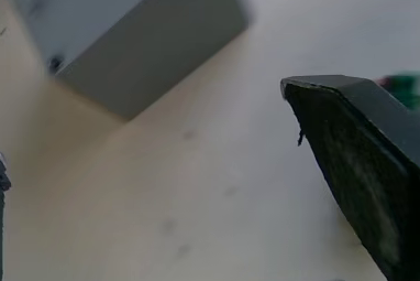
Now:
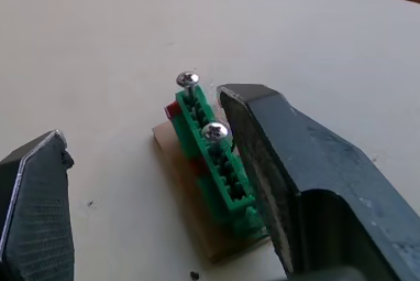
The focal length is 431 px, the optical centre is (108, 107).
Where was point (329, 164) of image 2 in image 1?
on the gripper
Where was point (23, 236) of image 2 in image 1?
on the gripper
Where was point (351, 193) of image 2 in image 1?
on the gripper
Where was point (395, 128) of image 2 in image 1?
out of view
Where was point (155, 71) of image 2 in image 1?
out of view
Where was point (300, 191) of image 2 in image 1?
on the gripper
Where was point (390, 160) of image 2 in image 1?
out of view
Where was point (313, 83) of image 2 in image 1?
out of view
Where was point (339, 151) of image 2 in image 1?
on the gripper
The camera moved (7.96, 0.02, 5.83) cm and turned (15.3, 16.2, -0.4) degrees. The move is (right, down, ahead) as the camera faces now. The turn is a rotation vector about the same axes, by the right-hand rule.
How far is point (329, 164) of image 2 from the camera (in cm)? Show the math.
Match in image 1: it moves with the camera, so can't triangulate
Estimated depth ≈ 6.6 cm
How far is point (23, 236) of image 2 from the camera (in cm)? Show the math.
Match in image 1: it moves with the camera, so can't triangulate
Estimated depth ≈ 7.4 cm
